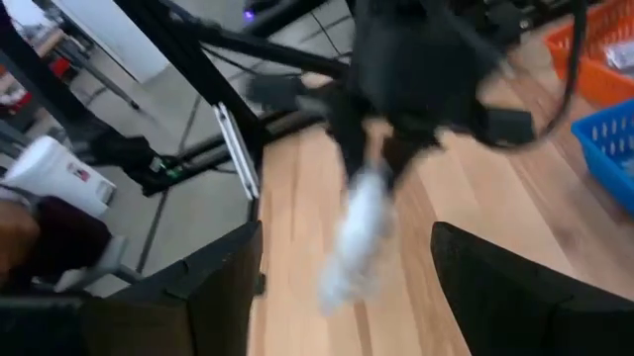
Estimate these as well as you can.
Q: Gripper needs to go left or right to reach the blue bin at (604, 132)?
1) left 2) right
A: 2
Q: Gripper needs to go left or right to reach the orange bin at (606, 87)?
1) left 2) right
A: 2
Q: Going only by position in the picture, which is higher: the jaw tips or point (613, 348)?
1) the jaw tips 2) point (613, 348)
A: 1
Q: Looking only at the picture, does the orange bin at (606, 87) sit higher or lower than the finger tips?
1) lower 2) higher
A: 2
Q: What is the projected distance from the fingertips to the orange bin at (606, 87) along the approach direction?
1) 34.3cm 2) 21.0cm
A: 2
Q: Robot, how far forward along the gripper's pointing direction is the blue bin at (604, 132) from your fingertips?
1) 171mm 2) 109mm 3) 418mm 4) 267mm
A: 1
